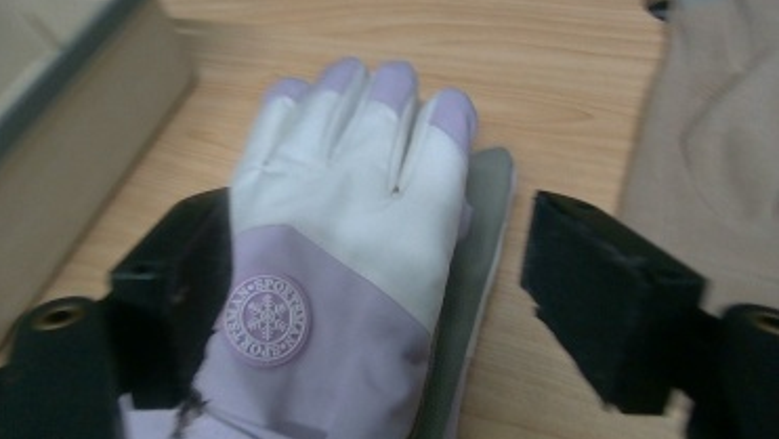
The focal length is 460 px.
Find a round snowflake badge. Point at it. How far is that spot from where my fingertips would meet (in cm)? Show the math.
Where the fingertips would meet: at (369, 227), depth ~ 11.2 cm
Round snowflake badge: at (263, 311), depth ~ 14.7 cm
Ahead = object depth - fingertip depth = 14.7 - 11.2 = 3.5 cm
Right of the fingertips ~ -3.1 cm
Down from the fingertips ~ 2.9 cm
Distance = sqrt(ahead**2 + right**2 + down**2) = sqrt(3.5**2 + (-3.1)**2 + 2.9**2) = 5.5 cm
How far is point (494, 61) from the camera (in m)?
0.28
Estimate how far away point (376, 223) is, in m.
0.16
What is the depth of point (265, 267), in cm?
15.3
